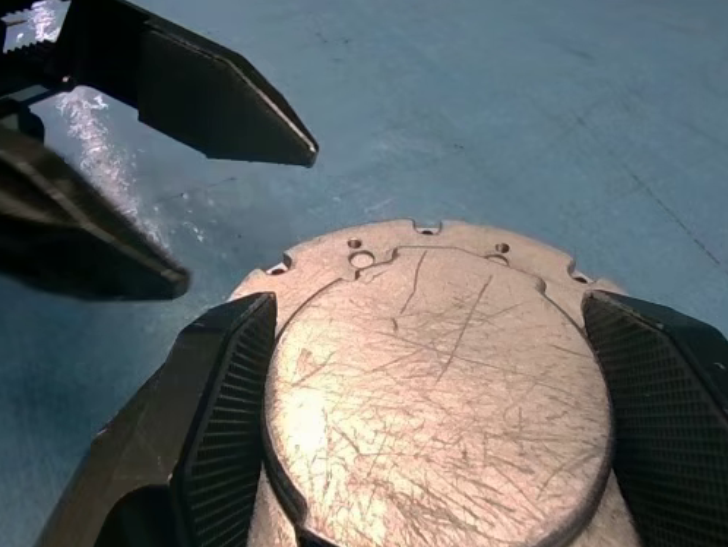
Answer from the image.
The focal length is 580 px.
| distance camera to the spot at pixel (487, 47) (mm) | 255 |
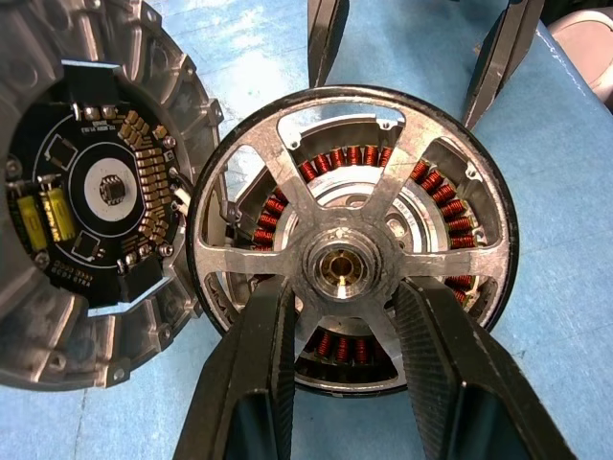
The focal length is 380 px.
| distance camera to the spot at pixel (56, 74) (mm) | 81 |
